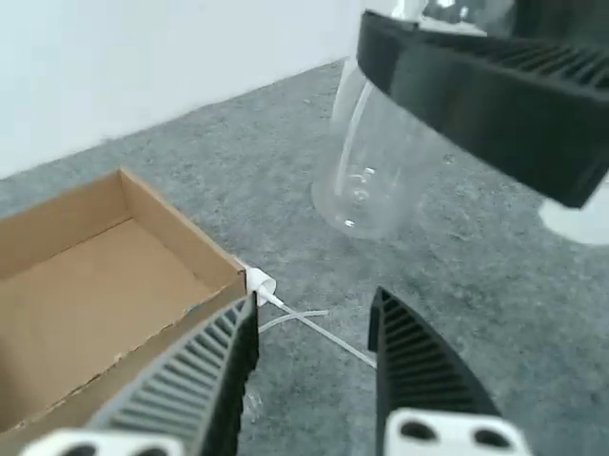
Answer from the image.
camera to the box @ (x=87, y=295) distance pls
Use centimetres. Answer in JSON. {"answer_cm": 36.2}
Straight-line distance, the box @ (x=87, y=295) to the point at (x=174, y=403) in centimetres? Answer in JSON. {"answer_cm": 32.0}
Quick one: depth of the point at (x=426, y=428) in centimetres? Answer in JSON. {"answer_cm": 7.5}
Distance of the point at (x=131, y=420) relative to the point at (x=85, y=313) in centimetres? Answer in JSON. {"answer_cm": 30.9}
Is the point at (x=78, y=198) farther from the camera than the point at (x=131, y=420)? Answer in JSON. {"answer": true}
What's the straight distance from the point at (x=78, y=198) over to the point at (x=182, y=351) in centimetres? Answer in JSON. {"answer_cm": 33.4}
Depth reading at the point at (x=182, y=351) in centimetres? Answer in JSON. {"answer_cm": 9.9}
